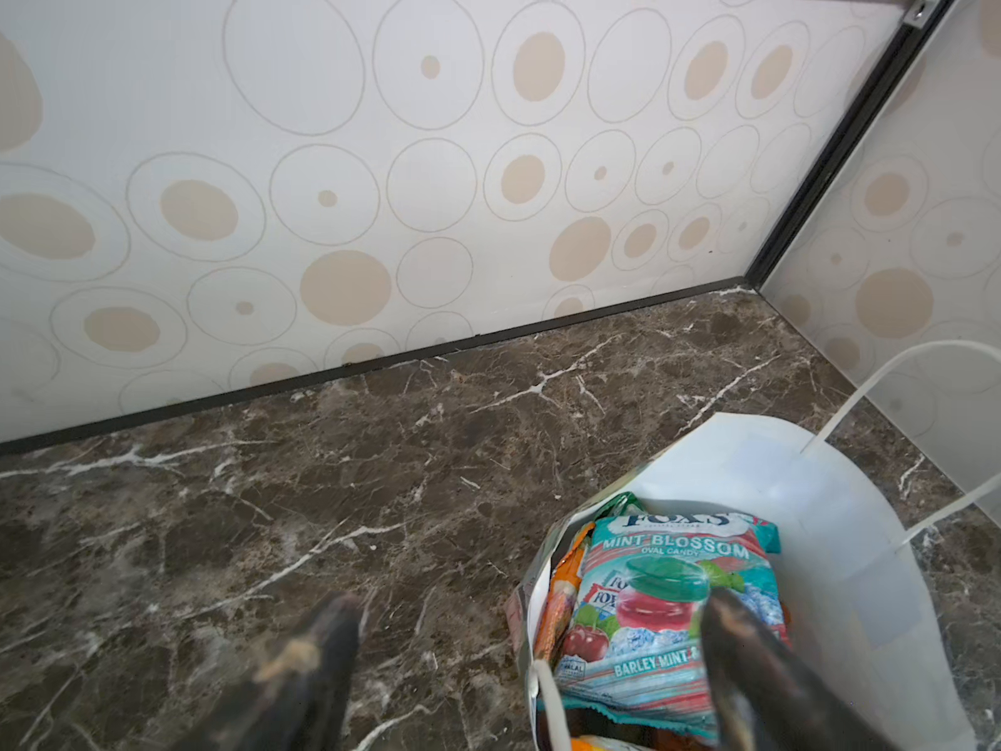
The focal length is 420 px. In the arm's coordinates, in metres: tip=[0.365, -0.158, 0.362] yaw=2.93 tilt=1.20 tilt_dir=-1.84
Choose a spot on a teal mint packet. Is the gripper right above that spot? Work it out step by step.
Teal mint packet: pixel (664, 586)
Where the gripper would land: (461, 734)
Offset right in the picture ≈ 0.104 m
Offset up in the picture ≈ 0.052 m
Picture right, in the arm's axes = (cos(yaw), sin(yaw)) = (cos(2.93), sin(2.93)) = (-0.978, 0.210)
Picture up, in the arm's axes = (-sin(yaw), cos(yaw)) = (-0.210, -0.978)
Move = offset right * picture right + offset up * picture up = 0.104 * (-0.978, 0.210) + 0.052 * (-0.210, -0.978) = (-0.113, -0.029) m
Target = tip + move = (0.365, -0.158) + (-0.113, -0.029) = (0.252, -0.187) m
Distance to move = sqrt((-0.113)^2 + (-0.029)^2) = 0.117 m
Lined up (within 0.02 m)? 0.117 >= 0.02, so no
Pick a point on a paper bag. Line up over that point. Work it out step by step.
Paper bag: pixel (841, 552)
Where the gripper would land: (461, 734)
Offset right in the picture ≈ 0.214 m
Offset up in the picture ≈ 0.069 m
Picture right, in the arm's axes = (cos(yaw), sin(yaw)) = (cos(2.93), sin(2.93)) = (-0.978, 0.210)
Picture up, in the arm's axes = (-sin(yaw), cos(yaw)) = (-0.210, -0.978)
Move = offset right * picture right + offset up * picture up = 0.214 * (-0.978, 0.210) + 0.069 * (-0.210, -0.978) = (-0.224, -0.023) m
Target = tip + move = (0.365, -0.158) + (-0.224, -0.023) = (0.141, -0.181) m
Distance to move = sqrt((-0.224)^2 + (-0.023)^2) = 0.225 m
Lined up before the move (within 0.02 m)? 0.225 >= 0.02, so no
